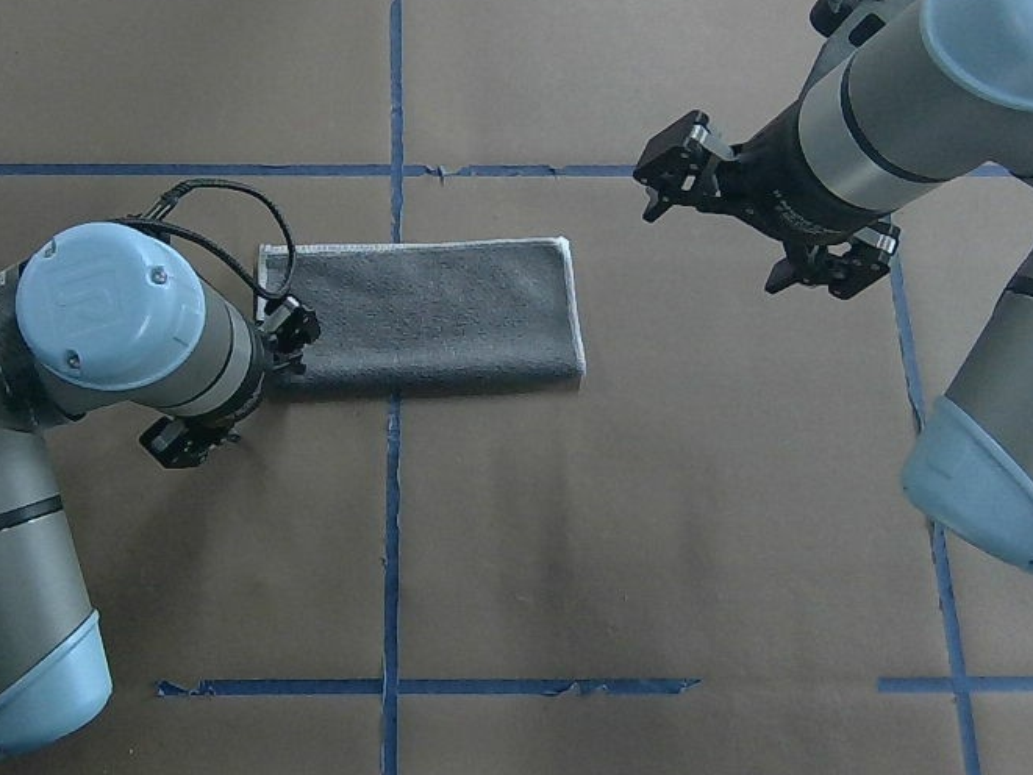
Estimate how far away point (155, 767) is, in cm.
73.7
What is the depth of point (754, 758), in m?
0.74
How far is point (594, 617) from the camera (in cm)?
77.2
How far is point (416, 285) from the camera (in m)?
0.85
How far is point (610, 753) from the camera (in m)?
0.74
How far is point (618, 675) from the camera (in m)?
0.76
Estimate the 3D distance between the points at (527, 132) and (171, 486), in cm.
40.4
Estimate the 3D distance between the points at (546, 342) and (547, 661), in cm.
23.0
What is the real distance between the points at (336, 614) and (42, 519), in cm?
29.2
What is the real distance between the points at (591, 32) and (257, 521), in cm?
49.8
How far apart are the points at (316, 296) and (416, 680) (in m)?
0.29
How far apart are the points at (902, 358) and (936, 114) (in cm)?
44.0
